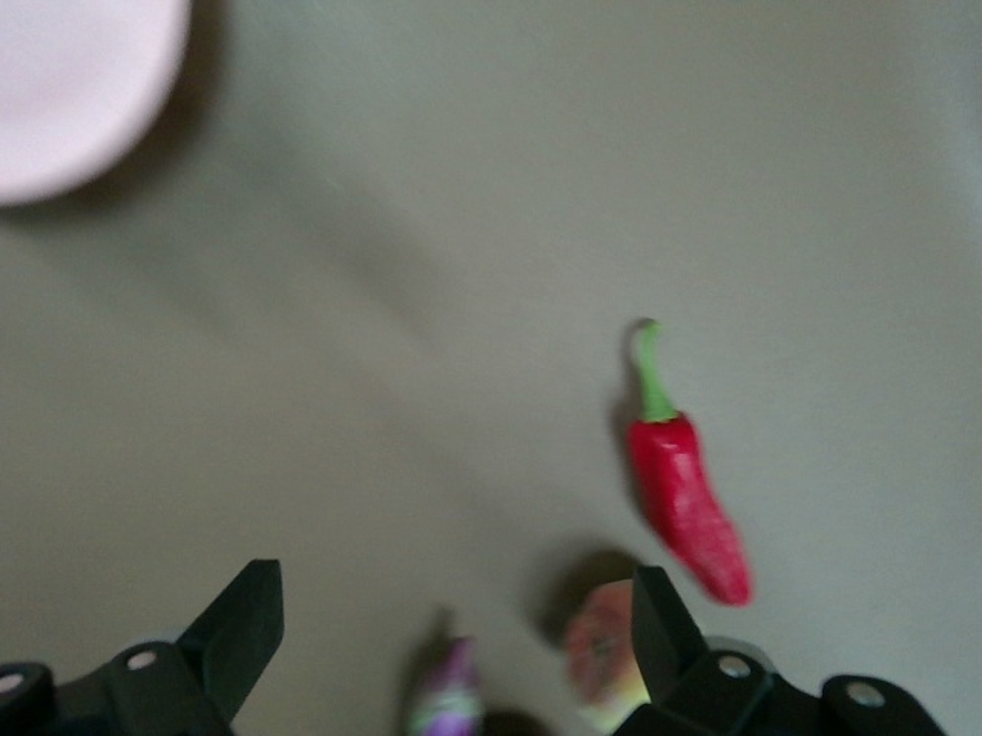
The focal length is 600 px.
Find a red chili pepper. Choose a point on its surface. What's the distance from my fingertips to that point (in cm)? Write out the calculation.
Where the fingertips would meet: at (458, 599), depth ~ 16.4 cm
Red chili pepper: at (683, 509), depth ~ 31.8 cm
Ahead = object depth - fingertip depth = 31.8 - 16.4 = 15.4 cm
Right of the fingertips ~ 11.1 cm
Down from the fingertips ~ 1.0 cm
Straight-line distance = sqrt(ahead**2 + right**2 + down**2) = sqrt(15.4**2 + 11.1**2 + 1.0**2) = 19.0 cm
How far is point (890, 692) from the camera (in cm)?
9.4
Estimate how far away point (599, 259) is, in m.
0.304
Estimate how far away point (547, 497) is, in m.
0.336
